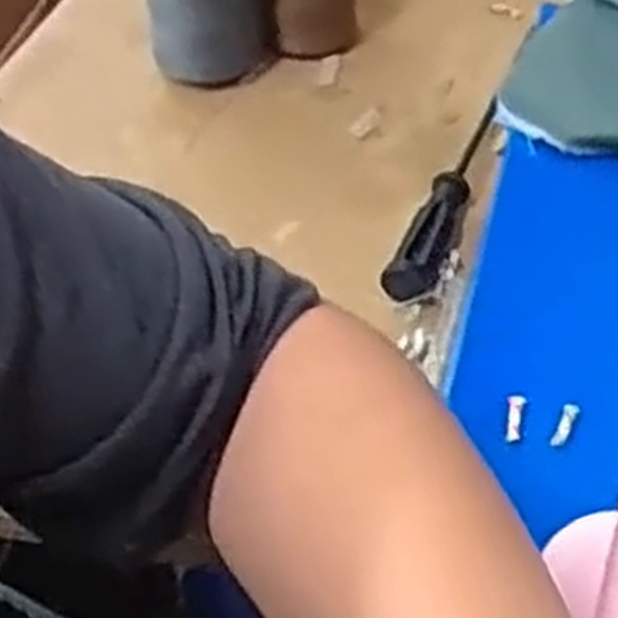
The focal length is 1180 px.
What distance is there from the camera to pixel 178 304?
0.339 m

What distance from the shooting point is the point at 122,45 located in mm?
766

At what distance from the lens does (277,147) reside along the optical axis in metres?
0.703

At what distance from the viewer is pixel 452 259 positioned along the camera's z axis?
626 mm

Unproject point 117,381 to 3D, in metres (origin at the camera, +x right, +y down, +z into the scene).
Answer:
(-0.052, 0.019, 0.325)

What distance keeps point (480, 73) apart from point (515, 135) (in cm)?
10.1

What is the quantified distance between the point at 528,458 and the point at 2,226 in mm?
288

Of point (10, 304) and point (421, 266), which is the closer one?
point (10, 304)

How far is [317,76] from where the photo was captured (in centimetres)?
74.0

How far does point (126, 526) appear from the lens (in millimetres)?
357

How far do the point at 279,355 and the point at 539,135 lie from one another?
355mm

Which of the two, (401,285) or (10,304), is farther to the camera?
(401,285)

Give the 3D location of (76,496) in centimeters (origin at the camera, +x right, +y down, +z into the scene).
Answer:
(-6.6, 5.4, 34.6)

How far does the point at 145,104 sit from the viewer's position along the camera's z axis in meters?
0.743

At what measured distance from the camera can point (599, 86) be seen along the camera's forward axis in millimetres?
661

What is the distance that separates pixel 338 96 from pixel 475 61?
0.099 metres

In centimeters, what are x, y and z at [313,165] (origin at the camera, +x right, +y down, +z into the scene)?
(0.3, -8.4, 68.6)

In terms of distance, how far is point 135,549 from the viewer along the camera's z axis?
1.200 ft

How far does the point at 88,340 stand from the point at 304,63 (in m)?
0.456
